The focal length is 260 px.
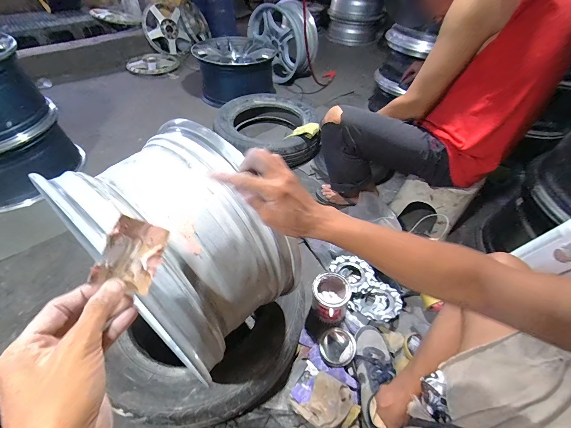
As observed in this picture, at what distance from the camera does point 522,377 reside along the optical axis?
39.1 centimetres

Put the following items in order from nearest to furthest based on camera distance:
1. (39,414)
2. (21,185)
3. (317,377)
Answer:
(39,414), (317,377), (21,185)

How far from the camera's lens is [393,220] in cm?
85.7

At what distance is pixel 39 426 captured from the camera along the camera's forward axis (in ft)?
0.53

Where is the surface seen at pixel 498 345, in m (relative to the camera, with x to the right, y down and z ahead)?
(0.344, 0.213, 0.426)

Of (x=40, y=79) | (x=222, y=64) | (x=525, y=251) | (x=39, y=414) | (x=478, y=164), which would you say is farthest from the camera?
(x=40, y=79)

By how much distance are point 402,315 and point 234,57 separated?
1560mm

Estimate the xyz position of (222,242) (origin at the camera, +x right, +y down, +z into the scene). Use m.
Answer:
(-0.097, 0.044, 0.407)

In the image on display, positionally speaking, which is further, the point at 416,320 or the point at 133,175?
the point at 416,320

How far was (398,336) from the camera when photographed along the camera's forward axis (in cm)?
74.7

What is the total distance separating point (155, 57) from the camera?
1861mm

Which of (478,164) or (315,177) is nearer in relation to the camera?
(478,164)

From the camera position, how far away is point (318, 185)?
1183mm

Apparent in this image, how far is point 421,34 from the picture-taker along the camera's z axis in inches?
42.19

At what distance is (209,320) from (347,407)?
452mm

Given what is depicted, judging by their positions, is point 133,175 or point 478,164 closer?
point 133,175

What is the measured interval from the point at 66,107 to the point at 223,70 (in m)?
1.01

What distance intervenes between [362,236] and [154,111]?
5.781 ft

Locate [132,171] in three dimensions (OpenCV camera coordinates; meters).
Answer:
(-0.248, -0.070, 0.428)

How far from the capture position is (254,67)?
1432 millimetres

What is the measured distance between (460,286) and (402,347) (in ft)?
1.64

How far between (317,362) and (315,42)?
1605mm

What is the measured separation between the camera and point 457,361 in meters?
0.45
